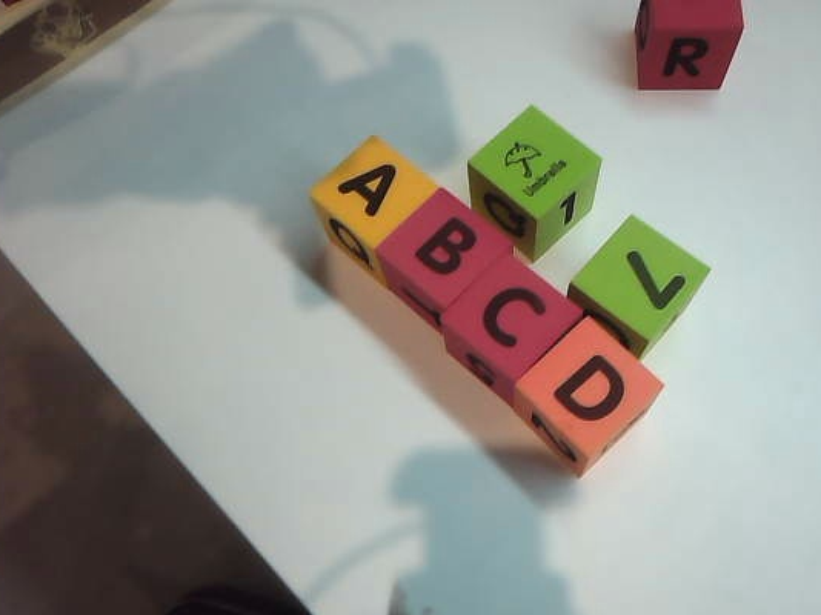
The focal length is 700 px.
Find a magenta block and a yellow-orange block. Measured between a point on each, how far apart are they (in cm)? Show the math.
Magenta block: pixel (511, 315), depth ≈ 34.2 cm
Yellow-orange block: pixel (589, 388), depth ≈ 32.8 cm
Difference across the image ≈ 5.0 cm
Depth difference = 34.2 - 32.8 = 1.4 cm
Straight-line distance = sqrt(difference across the image^2 + depth difference^2) = sqrt(5.0^2 + 1.4^2) = 5.2 cm
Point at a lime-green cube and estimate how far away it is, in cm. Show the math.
Location: (535, 176)
Edges: (491, 141), (577, 220)
Span in pixels = sqrt((577 - 491)^2 + (220 - 141)^2) = 117 px
Real span ≈ 6.6 cm
Depth = focal length * real span / span in pixels = 700 * 6.6 / 117 = 39.5 cm
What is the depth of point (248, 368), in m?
0.39
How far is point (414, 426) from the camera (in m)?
0.38
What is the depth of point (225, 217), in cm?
42.3
